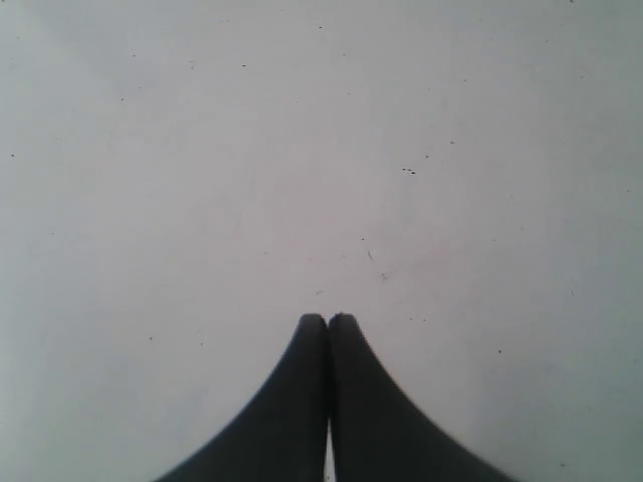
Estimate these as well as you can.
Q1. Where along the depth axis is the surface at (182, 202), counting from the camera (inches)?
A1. 13.8 in

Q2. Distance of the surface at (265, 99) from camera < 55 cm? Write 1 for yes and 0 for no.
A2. 1

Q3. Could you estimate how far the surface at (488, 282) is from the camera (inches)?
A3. 10.2 in

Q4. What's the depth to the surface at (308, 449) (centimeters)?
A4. 6.6 cm

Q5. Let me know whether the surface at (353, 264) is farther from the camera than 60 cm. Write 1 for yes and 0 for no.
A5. 0

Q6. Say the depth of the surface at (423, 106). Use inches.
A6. 14.3 in

